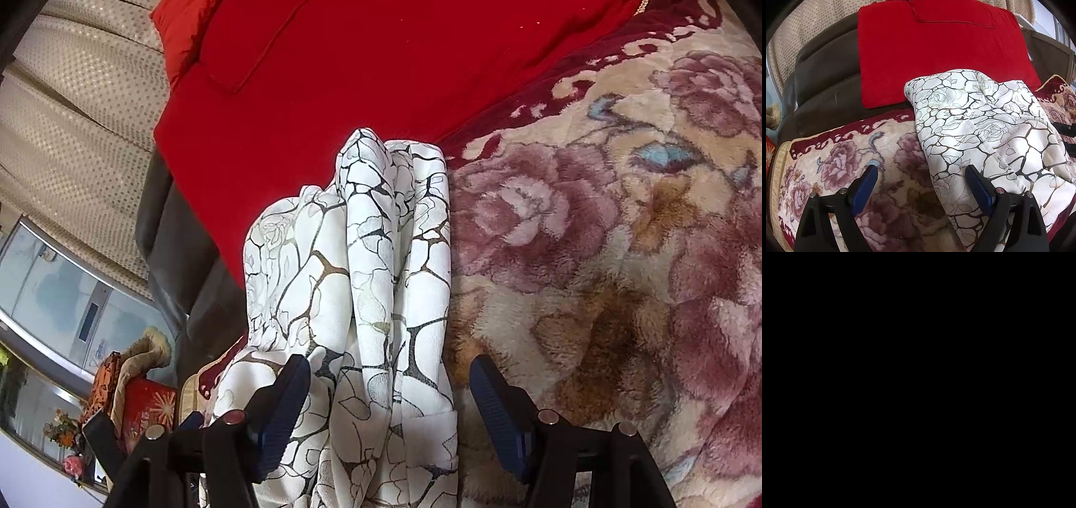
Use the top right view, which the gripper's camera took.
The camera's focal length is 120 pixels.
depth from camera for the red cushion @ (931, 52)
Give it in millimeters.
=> 333 millimeters
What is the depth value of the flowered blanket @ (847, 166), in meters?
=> 0.211 meters
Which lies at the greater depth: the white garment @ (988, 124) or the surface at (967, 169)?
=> the white garment @ (988, 124)
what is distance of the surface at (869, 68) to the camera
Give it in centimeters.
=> 31.9 centimeters
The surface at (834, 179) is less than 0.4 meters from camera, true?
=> yes
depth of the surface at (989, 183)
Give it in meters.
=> 0.076 meters
